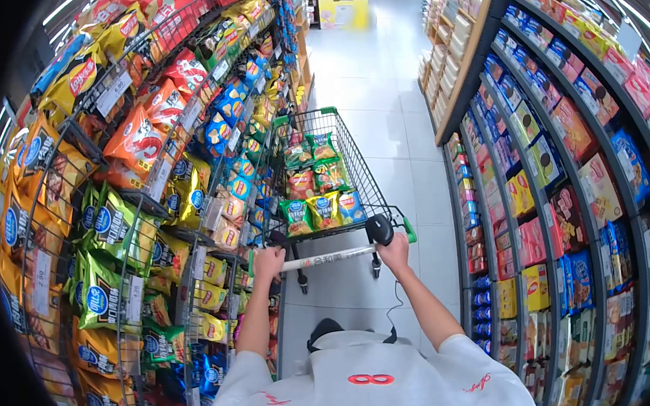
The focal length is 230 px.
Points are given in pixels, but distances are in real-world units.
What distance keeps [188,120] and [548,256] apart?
1407 millimetres

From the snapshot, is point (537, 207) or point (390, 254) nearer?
point (390, 254)

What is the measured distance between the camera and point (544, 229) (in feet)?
2.17

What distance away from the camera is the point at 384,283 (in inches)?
59.18

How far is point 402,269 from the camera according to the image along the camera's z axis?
0.58 m

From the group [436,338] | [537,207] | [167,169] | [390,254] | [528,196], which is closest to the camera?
[436,338]

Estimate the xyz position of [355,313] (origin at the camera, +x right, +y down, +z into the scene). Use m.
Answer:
(0.201, 0.780, 1.499)

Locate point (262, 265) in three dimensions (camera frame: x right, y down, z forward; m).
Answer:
(-0.184, 0.181, 0.643)

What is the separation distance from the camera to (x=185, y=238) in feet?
2.23

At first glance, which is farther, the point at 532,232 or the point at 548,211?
the point at 532,232

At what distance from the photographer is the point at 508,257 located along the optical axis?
1019 mm

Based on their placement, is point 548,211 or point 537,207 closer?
point 548,211

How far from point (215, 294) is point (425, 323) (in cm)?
82.3

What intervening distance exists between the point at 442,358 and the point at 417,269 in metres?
1.37

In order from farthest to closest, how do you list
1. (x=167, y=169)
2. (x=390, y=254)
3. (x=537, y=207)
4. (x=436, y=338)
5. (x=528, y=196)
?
(x=528, y=196) → (x=537, y=207) → (x=390, y=254) → (x=167, y=169) → (x=436, y=338)

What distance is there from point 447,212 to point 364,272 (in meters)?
0.86

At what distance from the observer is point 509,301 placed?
34.78 inches

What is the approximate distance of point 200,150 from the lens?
88.1cm

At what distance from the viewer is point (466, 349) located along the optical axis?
11.87 inches

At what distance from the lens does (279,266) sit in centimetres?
66.0

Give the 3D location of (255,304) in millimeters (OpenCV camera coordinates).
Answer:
(-177, 251, 528)

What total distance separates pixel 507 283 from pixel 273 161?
1599 mm

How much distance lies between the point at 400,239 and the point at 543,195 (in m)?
0.76
